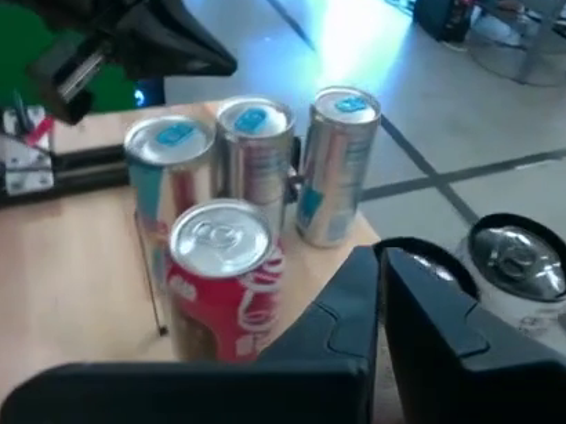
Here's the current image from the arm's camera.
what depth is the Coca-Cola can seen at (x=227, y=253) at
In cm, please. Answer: It's roughly 22.8 cm from the lens.
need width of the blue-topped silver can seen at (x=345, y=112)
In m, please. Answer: Best guess: 0.050 m.
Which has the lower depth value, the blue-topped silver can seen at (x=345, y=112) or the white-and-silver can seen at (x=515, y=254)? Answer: The white-and-silver can is nearer.
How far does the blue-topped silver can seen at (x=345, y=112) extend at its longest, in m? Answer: About 0.139 m.
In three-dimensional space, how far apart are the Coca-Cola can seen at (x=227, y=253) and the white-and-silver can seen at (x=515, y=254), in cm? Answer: Around 14.2 cm, point to point.
